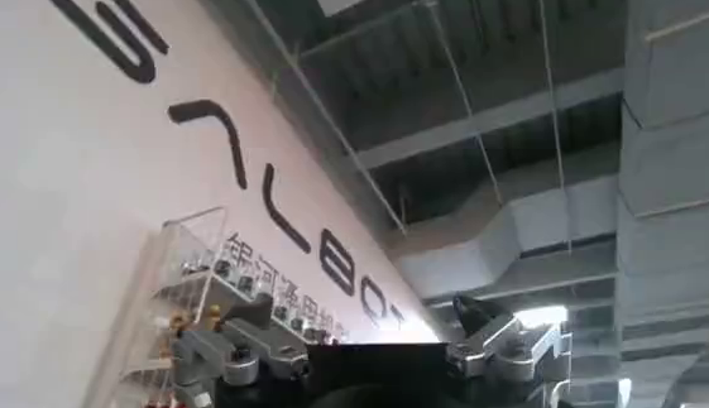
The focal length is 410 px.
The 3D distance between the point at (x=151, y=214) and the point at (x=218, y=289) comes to 233 millimeters.
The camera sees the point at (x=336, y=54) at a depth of 1825 millimeters.
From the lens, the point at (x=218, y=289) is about 725 millimeters away.
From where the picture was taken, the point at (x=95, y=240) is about 681 millimeters away.
